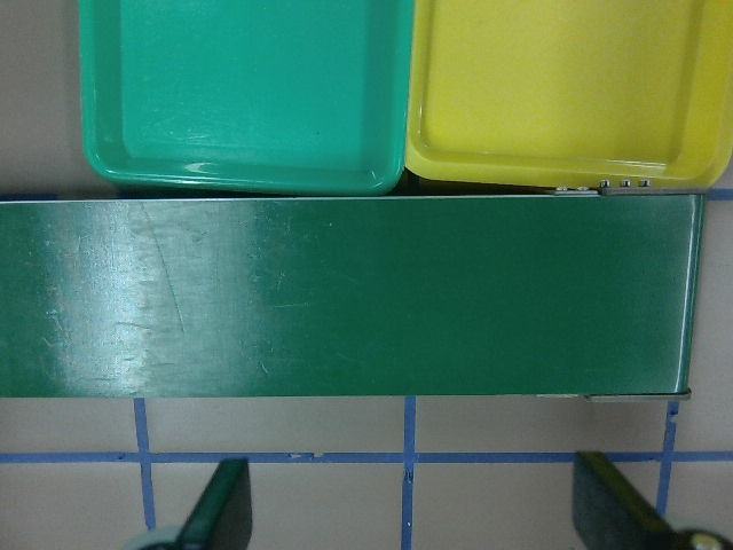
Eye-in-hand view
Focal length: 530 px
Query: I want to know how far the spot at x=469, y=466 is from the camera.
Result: About 49.3 cm.
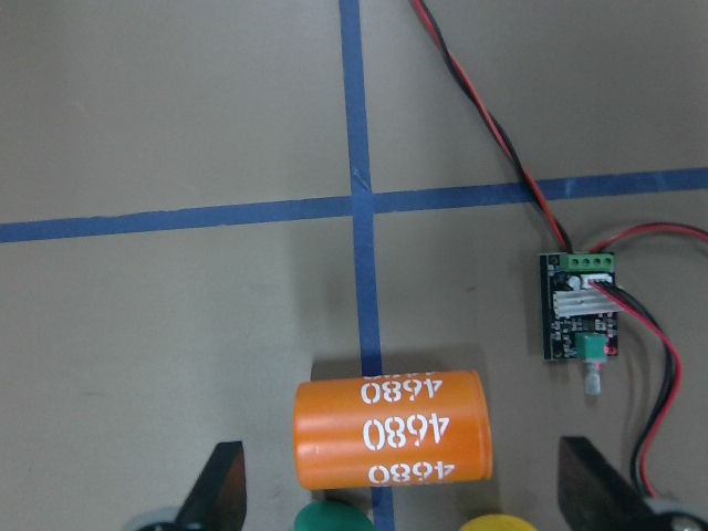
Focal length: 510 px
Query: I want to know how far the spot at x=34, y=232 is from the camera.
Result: About 26.5 cm.
